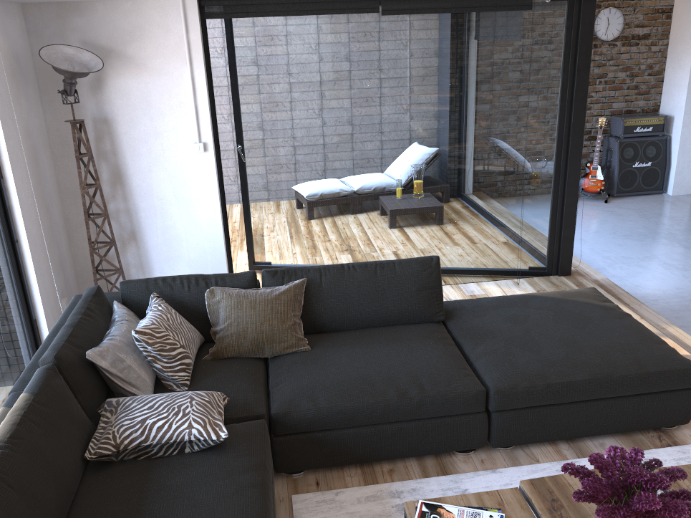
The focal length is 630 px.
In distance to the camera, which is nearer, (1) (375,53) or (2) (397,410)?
(2) (397,410)

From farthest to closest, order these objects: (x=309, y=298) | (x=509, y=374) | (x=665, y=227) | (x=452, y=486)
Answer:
(x=665, y=227)
(x=309, y=298)
(x=509, y=374)
(x=452, y=486)

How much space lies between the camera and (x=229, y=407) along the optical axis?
2.69 metres

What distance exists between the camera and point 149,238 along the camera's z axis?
4.24m

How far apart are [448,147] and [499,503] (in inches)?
123

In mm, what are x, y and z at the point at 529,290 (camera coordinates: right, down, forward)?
(1351, 232, 4650)

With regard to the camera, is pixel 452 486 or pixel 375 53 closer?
pixel 452 486

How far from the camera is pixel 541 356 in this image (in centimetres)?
298

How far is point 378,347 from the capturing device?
10.2 ft

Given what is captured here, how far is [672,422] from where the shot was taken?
117 inches

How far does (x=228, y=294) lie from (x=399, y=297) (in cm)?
88

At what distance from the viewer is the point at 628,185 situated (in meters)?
7.70

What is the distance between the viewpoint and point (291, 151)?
4.93 meters

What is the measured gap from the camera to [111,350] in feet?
8.72

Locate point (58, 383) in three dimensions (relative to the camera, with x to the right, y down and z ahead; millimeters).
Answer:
(-1073, 466, 2373)

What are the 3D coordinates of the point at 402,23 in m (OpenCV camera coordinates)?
(0.40, -1.66, 4.49)

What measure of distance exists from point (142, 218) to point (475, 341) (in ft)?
7.64

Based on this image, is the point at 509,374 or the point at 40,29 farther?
the point at 40,29

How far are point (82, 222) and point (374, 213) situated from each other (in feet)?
6.96

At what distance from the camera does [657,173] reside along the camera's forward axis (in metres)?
7.70

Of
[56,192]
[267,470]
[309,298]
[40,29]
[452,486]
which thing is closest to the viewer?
[267,470]

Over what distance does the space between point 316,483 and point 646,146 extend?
21.5 feet

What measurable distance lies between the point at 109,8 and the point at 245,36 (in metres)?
1.15
